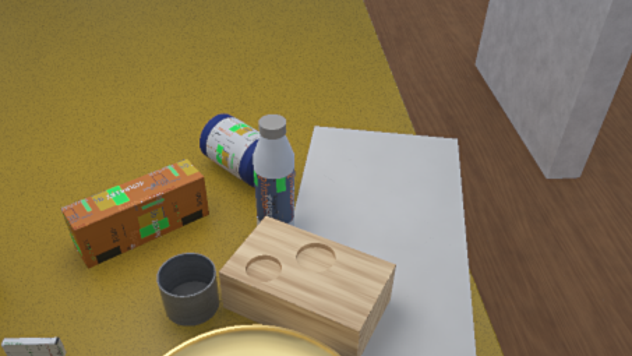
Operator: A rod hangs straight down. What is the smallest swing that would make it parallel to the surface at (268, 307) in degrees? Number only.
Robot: 0
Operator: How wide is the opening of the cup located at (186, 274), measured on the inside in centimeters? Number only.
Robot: 5.8
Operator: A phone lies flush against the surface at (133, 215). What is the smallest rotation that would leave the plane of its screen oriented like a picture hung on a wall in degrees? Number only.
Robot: 1
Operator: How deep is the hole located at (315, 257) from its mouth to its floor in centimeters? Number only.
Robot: 0.7
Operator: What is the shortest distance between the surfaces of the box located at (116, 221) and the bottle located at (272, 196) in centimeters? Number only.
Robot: 6.3
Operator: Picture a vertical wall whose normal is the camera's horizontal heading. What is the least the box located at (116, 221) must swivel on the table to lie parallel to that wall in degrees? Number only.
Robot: 37
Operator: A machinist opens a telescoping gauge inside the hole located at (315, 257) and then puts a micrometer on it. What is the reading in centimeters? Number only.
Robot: 4.2
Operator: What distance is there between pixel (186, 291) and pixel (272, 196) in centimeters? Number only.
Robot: 14.5
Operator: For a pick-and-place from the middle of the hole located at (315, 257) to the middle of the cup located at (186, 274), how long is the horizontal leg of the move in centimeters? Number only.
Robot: 13.6
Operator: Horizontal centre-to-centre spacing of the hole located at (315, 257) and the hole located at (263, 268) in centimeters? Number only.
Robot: 5.6
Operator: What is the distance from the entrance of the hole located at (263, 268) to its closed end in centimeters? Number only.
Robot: 0.7
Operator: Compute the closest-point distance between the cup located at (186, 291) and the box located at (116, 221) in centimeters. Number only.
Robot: 8.5
